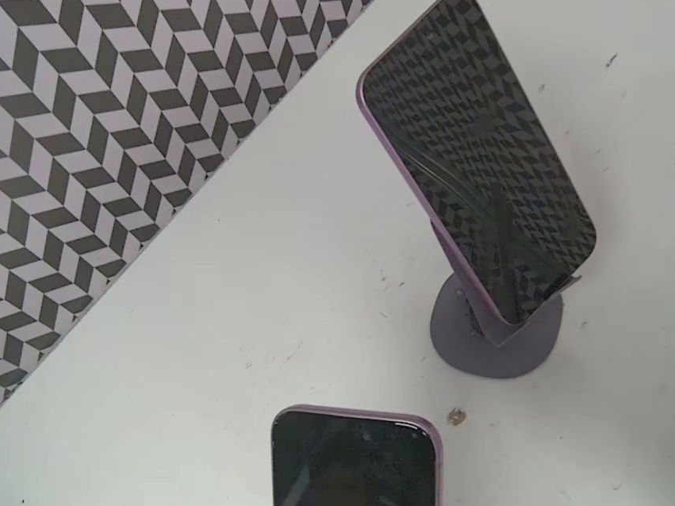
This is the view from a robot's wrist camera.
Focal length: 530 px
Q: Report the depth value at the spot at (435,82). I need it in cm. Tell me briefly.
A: The spot at (435,82) lies at roughly 27.5 centimetres from the camera.
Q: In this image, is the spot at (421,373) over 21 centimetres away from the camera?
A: yes
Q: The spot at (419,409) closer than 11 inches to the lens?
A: no
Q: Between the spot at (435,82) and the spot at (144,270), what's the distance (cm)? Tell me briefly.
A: From the spot at (435,82) to the spot at (144,270) it is 31.7 centimetres.
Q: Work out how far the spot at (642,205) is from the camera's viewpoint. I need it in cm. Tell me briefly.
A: The z-distance from the camera to the spot at (642,205) is 37.3 centimetres.
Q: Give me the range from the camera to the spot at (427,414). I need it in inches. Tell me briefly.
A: Looking through the camera, the spot at (427,414) is about 13.2 inches away.
